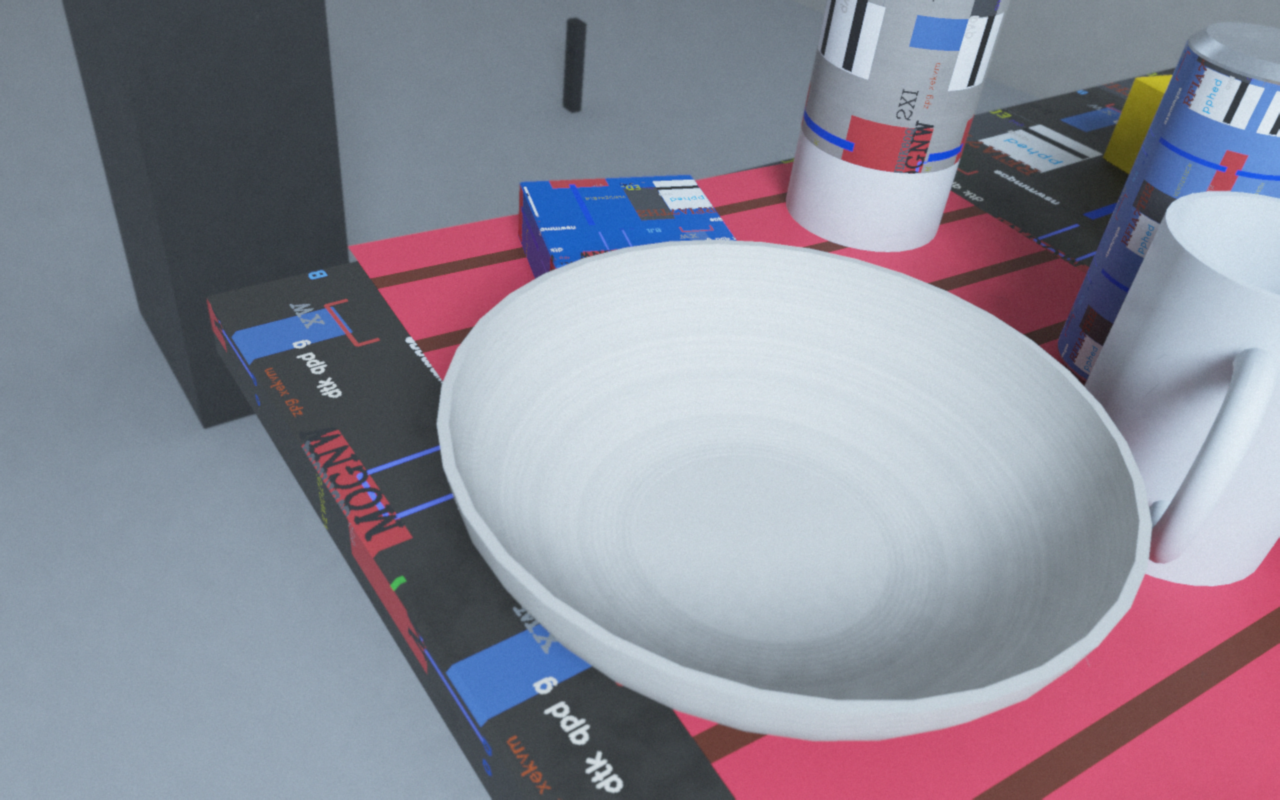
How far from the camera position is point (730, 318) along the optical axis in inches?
14.26

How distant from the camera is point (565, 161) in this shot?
2.51m

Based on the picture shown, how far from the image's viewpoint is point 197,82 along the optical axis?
1310 mm

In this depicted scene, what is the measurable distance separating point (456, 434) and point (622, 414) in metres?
0.08

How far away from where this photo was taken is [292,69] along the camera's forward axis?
1.37 meters

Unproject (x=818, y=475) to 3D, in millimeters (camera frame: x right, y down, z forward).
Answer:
(60, 25, 339)

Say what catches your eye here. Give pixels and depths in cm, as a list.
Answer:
- bowl (791,488): 33.3 cm

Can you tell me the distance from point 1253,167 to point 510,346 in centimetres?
25.0

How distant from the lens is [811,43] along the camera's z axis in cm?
339.8

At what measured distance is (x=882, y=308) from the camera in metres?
0.35

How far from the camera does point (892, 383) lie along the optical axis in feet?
1.16

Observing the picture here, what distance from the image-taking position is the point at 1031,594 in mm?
281

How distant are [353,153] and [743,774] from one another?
2.39 meters

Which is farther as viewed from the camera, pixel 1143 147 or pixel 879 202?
pixel 879 202

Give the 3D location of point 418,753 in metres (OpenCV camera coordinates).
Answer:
(-0.266, 0.424, 1.210)

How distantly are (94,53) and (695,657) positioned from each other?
1471 mm

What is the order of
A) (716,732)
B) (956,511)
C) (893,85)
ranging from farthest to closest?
(893,85) → (956,511) → (716,732)

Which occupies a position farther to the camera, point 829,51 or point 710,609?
point 829,51
